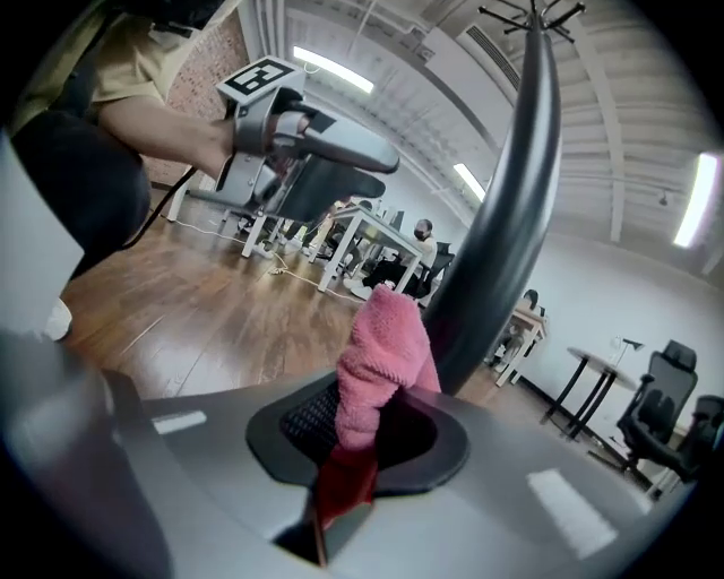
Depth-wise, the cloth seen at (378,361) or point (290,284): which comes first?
cloth seen at (378,361)
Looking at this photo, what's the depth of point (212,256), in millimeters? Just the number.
833
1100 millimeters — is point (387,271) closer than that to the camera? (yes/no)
no
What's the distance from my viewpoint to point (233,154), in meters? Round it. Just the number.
0.11
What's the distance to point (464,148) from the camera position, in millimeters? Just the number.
2209
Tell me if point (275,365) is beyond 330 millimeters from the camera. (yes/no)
yes
